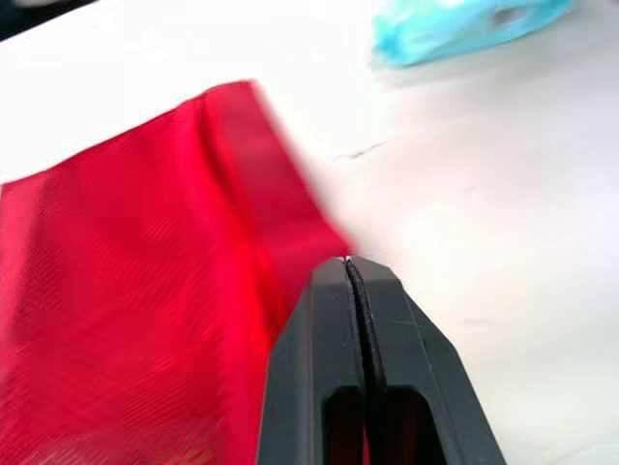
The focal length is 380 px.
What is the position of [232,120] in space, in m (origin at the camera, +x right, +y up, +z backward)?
(-0.045, 0.063, -0.215)

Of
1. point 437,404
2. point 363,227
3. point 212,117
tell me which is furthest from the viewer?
point 212,117

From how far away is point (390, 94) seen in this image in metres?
0.198

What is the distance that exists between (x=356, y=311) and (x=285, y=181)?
0.382ft

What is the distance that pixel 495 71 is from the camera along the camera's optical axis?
0.186 m

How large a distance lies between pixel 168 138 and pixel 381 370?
0.670 feet

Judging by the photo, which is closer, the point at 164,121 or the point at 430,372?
the point at 430,372

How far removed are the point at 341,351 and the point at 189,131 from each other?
0.623 ft

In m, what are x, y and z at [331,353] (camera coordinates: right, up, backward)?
(0.003, -0.019, -0.062)

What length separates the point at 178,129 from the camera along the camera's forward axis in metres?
0.225

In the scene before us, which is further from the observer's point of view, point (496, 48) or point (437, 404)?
point (496, 48)

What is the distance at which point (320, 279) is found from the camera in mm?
78

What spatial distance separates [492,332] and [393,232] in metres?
0.049

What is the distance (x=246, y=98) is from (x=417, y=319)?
196mm

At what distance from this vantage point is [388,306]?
2.75 inches

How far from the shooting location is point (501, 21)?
190 millimetres

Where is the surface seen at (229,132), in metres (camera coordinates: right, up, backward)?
(-0.045, 0.054, -0.209)

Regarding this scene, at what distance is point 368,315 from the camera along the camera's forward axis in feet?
0.227

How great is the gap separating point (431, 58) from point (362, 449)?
0.655ft

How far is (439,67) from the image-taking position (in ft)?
0.651

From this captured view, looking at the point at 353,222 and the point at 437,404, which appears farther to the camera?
the point at 353,222

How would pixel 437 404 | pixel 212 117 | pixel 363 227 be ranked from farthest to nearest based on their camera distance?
pixel 212 117, pixel 363 227, pixel 437 404

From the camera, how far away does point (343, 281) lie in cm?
7.7
